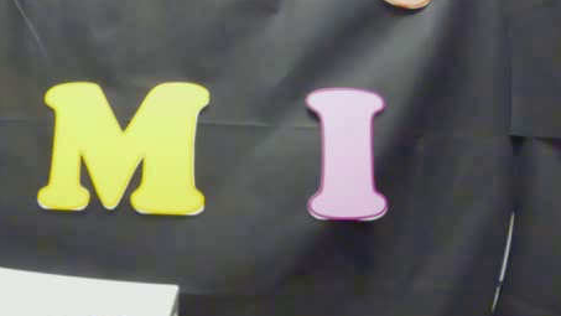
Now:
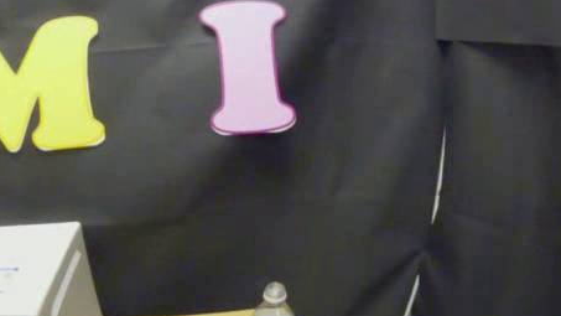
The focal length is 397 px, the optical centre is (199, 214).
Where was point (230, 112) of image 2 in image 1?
[328, 197]
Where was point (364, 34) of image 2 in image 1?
[449, 127]
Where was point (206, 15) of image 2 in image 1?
[312, 100]
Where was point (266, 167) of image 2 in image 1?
[352, 253]
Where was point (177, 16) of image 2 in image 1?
[284, 97]
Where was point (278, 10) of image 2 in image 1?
[377, 101]
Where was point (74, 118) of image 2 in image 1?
[176, 185]
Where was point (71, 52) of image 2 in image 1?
[181, 119]
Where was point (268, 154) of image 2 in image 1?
[355, 240]
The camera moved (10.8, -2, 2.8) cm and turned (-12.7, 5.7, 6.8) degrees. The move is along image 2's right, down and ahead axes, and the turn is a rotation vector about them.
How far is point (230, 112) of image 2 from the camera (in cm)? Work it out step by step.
Same point in image 1: (328, 197)
Lens distortion: too large to triangulate
Depth by eye ~ 76.7 cm
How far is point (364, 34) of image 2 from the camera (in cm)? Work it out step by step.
Same point in image 1: (449, 127)
Lens distortion: too large to triangulate
Depth by eye ~ 71.7 cm
